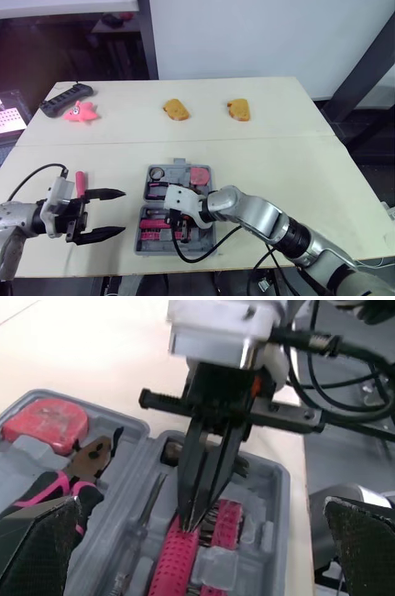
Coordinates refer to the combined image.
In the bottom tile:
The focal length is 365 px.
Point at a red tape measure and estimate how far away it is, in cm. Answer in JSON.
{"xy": [45, 419], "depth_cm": 30.1}
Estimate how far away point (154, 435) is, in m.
0.34
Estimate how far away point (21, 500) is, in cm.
24.7
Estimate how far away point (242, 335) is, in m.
0.15
